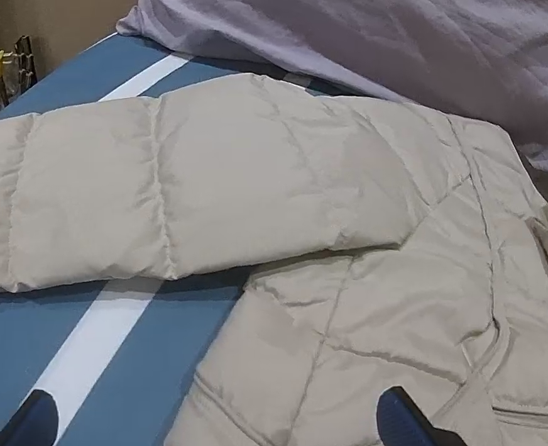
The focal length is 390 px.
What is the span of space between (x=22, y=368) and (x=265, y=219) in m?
0.153

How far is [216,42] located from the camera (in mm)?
381

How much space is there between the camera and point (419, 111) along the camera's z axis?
36.9 cm

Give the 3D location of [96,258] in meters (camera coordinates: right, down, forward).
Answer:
(-0.092, 0.017, 0.185)

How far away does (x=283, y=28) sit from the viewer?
0.378 meters

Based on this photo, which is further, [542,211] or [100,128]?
[542,211]

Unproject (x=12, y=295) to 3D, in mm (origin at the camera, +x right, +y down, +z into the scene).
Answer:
(-148, 37, 182)

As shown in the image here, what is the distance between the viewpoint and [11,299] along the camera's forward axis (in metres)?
0.180

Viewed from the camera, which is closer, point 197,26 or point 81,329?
point 81,329

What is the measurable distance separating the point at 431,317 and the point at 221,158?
0.511 feet

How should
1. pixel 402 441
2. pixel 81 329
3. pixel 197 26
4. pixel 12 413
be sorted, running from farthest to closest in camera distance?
pixel 197 26 → pixel 81 329 → pixel 12 413 → pixel 402 441

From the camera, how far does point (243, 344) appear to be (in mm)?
170

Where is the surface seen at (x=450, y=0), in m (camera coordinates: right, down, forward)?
(0.186, -0.232, 0.319)

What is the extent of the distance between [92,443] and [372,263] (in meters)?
0.175

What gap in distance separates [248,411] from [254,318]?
0.048 m

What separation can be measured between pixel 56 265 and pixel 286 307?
4.85 inches

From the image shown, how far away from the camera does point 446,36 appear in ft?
1.109

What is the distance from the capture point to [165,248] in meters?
0.199

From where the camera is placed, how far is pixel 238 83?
29.8 cm

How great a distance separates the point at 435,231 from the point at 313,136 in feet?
0.342

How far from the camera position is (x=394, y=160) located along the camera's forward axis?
282 millimetres

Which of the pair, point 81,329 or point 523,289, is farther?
point 523,289

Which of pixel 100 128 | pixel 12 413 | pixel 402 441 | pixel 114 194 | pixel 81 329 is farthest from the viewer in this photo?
pixel 100 128
